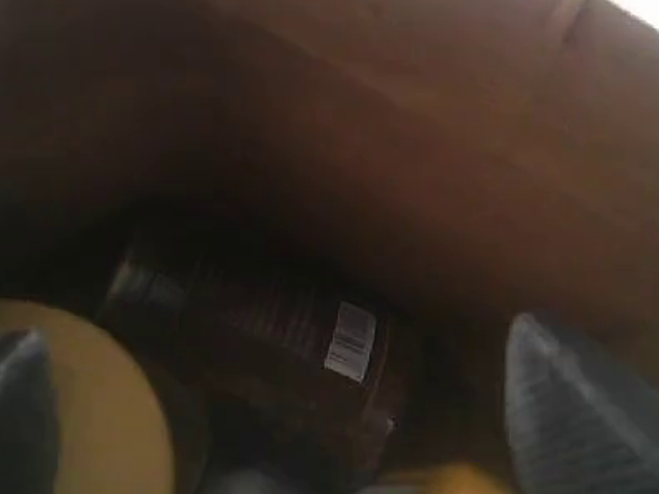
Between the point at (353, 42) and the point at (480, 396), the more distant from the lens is the point at (480, 396).
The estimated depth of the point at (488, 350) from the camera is 29.0 centimetres.
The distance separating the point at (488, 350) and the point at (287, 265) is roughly 7.8 centimetres.
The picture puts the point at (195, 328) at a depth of 29.6 centimetres.
